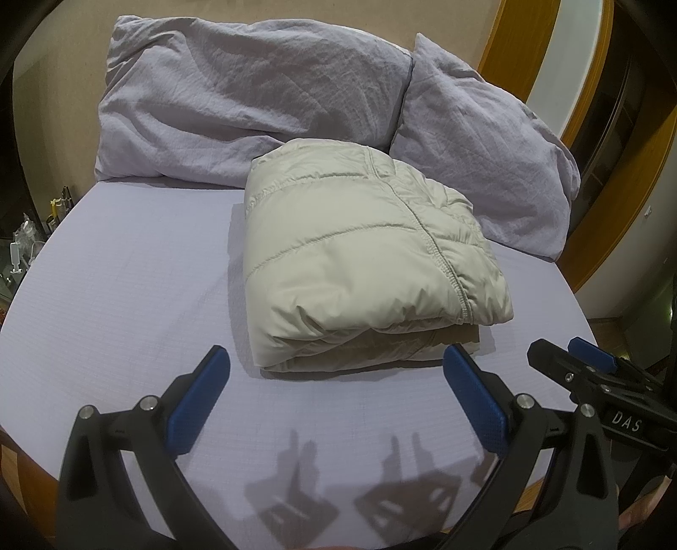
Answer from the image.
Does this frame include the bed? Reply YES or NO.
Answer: YES
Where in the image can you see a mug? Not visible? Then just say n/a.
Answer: n/a
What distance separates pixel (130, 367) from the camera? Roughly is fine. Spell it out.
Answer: nineteen centimetres
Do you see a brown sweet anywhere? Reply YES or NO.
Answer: NO
